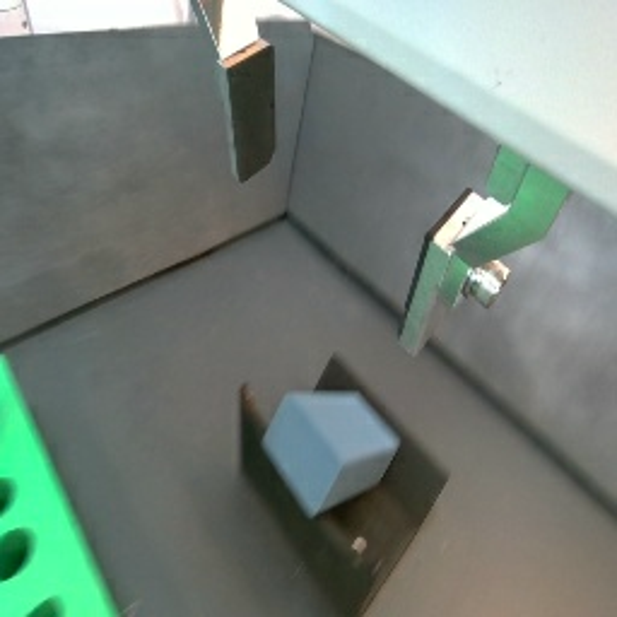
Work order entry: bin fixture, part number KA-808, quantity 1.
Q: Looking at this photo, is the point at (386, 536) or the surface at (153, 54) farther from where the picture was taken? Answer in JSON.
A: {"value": "surface at (153, 54)"}
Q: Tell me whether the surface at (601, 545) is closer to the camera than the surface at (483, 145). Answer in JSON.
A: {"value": true}
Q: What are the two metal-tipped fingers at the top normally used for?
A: Gripping objects
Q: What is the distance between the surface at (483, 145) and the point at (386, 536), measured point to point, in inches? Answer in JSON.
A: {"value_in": 13.2}
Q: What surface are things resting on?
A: A flat grey surface
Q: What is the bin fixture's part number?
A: The part number of the bin fixture is KA-808.
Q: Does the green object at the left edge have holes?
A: Yes, the green object has round holes in it.
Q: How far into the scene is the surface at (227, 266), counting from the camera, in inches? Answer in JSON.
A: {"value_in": 18.0}
